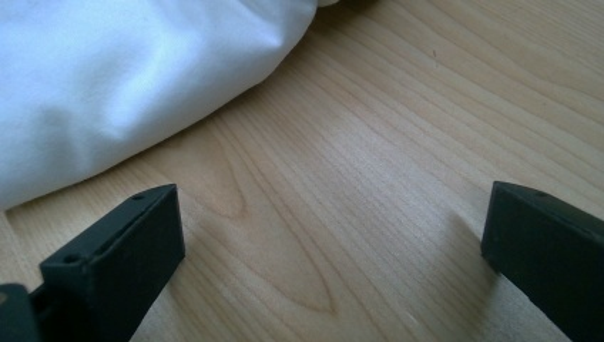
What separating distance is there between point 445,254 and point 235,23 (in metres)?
0.10

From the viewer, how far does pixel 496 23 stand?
0.14m

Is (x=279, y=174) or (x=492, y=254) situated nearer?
(x=492, y=254)

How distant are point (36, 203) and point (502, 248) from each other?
14.3 cm

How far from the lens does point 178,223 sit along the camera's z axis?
0.08 metres

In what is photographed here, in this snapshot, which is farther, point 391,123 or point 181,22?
point 391,123

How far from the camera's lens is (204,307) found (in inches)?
3.56

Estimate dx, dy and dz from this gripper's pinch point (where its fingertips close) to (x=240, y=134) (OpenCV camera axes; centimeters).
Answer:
(-3.2, -2.0, 0.2)

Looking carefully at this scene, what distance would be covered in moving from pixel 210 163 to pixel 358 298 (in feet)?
0.22

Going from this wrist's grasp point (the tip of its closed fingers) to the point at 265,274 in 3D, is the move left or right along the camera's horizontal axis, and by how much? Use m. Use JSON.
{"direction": "left", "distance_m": 0.020}

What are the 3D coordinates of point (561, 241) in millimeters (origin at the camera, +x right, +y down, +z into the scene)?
(52, 14, 62)

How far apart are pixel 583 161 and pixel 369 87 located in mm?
80

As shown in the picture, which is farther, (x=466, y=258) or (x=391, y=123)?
(x=391, y=123)

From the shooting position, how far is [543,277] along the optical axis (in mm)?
66

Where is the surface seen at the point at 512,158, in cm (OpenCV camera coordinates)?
(7.5, -0.4, 11.0)

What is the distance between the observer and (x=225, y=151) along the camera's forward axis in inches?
4.40

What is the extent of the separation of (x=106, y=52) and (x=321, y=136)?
0.244 ft

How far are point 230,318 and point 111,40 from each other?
0.301 ft

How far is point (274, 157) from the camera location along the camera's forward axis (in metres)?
0.11

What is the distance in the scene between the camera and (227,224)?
0.10 m

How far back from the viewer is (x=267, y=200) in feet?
0.34

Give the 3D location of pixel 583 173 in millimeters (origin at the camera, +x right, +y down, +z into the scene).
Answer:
(99, 1, 108)

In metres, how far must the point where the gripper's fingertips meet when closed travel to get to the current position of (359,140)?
0.02

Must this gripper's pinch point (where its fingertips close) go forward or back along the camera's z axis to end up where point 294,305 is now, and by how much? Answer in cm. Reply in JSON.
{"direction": "back", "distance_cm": 2.2}

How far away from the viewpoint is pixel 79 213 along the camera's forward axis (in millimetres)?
103
